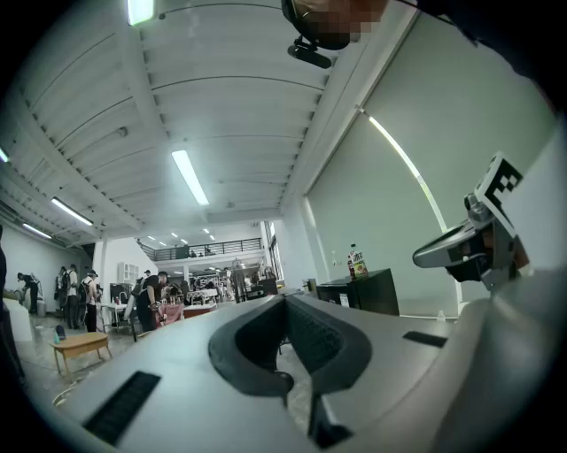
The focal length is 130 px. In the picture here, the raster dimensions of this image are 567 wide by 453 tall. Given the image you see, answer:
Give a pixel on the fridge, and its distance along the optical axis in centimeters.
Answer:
(362, 295), 62.9 centimeters

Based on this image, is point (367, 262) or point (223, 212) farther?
point (223, 212)

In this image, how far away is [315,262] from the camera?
2.212 m

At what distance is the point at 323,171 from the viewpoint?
6.404ft

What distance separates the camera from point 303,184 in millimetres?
2405

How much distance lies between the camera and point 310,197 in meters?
2.497

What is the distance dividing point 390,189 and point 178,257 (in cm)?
535.2

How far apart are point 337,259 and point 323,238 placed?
1.284m

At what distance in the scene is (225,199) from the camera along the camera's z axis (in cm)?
277.8

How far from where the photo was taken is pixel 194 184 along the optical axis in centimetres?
165.5

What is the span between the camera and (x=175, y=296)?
3.479 m

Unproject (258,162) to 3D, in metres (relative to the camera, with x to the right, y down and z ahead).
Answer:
(-0.358, -1.107, 2.041)

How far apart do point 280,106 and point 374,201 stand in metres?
1.513

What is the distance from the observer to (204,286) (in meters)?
4.037

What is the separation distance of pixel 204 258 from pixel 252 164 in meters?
3.533

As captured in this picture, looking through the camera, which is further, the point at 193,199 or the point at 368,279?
the point at 193,199

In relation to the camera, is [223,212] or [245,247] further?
[245,247]

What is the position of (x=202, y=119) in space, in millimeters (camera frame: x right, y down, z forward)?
(-899, -1288, 1157)
